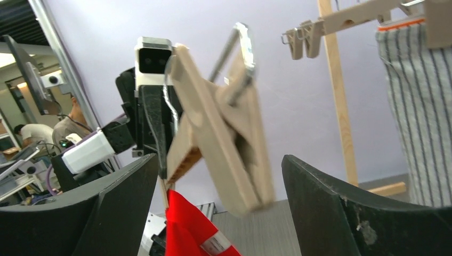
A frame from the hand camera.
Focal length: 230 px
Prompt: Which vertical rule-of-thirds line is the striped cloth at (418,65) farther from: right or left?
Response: left

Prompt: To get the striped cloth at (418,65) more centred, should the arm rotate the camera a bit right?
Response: yes

